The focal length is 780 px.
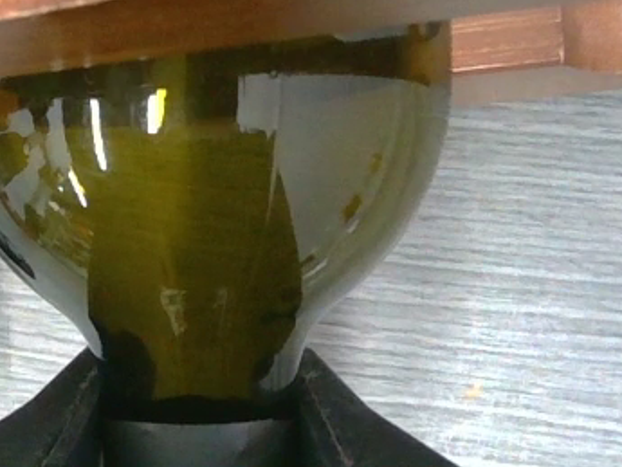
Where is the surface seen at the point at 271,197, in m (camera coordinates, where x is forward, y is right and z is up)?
(0.094, -0.005, 0.004)

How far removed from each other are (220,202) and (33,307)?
0.345ft

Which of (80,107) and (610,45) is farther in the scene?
(610,45)

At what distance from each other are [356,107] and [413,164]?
0.049ft

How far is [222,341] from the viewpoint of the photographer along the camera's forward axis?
101mm

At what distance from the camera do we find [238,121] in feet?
0.295

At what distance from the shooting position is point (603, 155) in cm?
17.6

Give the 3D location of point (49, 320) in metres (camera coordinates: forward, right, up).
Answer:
(0.180, -0.063, -0.021)

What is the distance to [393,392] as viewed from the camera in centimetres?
18.1

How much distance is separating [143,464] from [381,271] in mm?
89

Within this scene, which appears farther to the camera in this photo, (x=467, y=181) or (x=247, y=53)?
(x=467, y=181)

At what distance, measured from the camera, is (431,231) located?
0.178m

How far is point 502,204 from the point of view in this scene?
0.581 feet

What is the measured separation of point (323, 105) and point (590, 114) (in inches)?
4.00

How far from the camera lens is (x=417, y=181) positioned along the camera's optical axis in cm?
10.8

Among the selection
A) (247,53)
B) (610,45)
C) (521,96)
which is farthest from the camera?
(521,96)

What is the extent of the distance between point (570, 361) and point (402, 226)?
3.46 inches

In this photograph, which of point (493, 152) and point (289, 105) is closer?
point (289, 105)

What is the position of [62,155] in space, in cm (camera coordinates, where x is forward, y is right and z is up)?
(9.3, -3.0, 0.9)

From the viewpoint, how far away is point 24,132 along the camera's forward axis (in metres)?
0.093

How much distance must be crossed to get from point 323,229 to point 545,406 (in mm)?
105

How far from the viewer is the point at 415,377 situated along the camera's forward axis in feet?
0.593

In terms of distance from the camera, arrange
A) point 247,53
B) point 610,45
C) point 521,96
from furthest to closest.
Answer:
point 521,96 > point 610,45 > point 247,53
